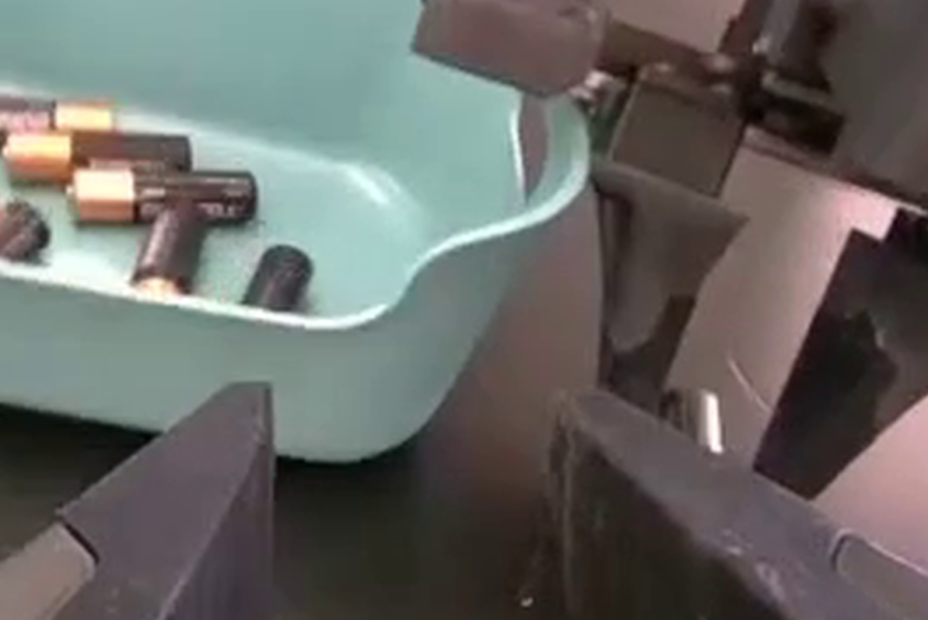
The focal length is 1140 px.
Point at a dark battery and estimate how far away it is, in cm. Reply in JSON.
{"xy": [120, 197], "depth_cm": 32.2}
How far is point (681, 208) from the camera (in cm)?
22.2
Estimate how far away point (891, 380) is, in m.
0.233
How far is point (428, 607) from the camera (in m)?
0.248
